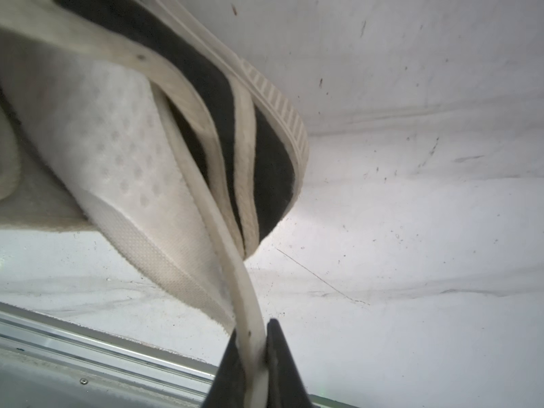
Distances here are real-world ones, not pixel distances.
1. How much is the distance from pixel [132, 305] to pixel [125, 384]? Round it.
It comes to 14 centimetres.
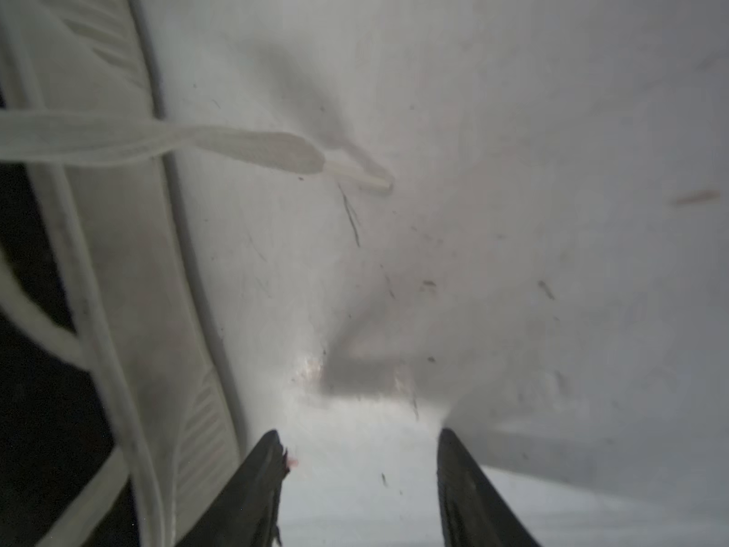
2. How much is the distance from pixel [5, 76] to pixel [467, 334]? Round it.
It comes to 12 centimetres.
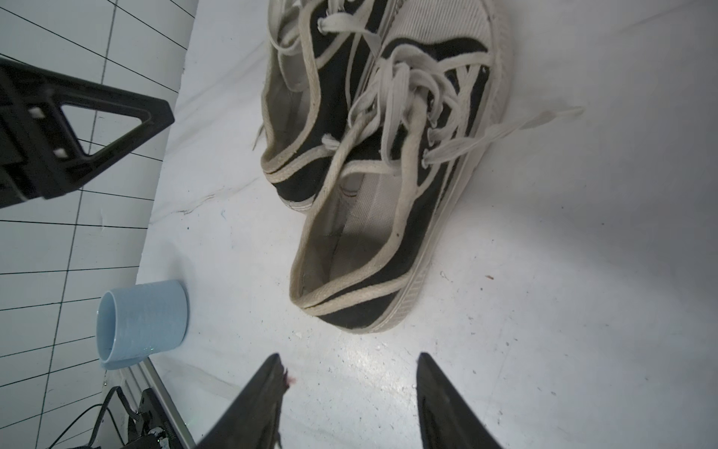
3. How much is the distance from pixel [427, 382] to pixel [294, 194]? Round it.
It comes to 15 centimetres.
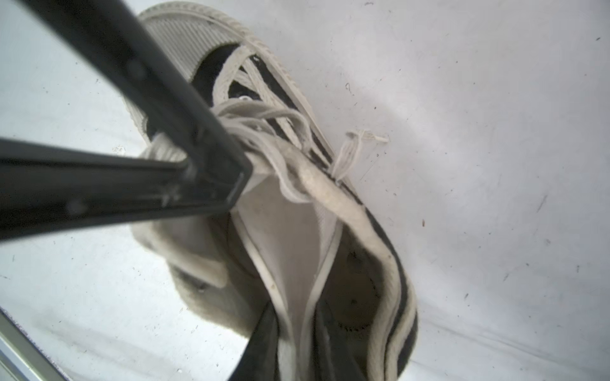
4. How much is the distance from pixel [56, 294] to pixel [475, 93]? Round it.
It comes to 38 centimetres.
